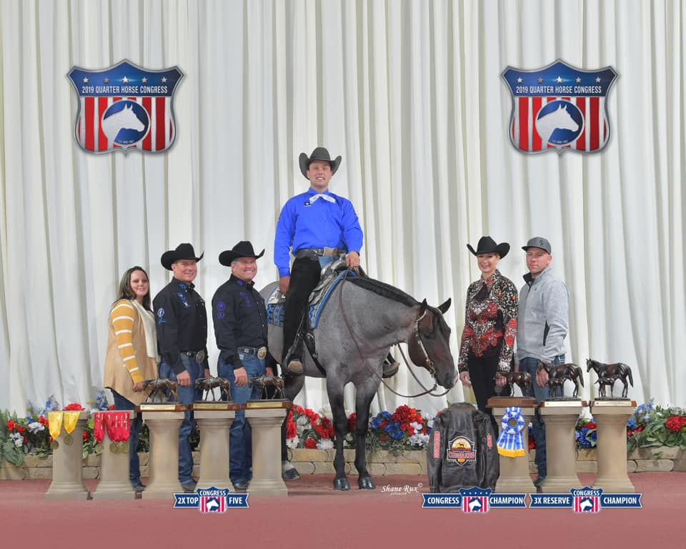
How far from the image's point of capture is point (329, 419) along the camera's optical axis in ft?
59.5

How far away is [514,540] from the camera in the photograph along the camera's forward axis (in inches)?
359

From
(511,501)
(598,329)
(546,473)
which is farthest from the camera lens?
(598,329)

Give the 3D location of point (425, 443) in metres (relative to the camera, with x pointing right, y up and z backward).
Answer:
(0.70, -1.44, -17.83)

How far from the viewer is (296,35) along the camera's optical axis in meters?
19.9

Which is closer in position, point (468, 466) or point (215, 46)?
point (468, 466)

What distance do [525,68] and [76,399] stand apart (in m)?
5.28

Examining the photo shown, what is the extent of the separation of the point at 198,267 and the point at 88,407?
1688 millimetres

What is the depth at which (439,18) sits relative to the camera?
65.5 feet

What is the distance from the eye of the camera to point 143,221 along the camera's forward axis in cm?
1972

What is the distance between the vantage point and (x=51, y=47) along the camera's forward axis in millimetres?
19969

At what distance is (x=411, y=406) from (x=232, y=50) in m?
3.93

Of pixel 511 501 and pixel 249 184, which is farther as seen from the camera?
pixel 249 184

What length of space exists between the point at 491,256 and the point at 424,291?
4.05 meters

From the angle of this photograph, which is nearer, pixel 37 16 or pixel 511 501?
pixel 511 501

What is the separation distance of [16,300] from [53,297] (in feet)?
1.16

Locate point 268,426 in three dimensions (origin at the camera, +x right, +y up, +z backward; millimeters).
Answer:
(-488, -992, -13711)

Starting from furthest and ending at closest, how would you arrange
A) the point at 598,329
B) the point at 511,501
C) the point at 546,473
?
the point at 598,329
the point at 546,473
the point at 511,501

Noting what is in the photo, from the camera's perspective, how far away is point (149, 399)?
1404cm

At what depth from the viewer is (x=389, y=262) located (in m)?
19.4

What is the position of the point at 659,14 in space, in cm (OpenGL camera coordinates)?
(300, 247, -1994)

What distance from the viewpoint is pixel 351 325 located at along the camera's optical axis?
15.1m

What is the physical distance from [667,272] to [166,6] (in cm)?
536
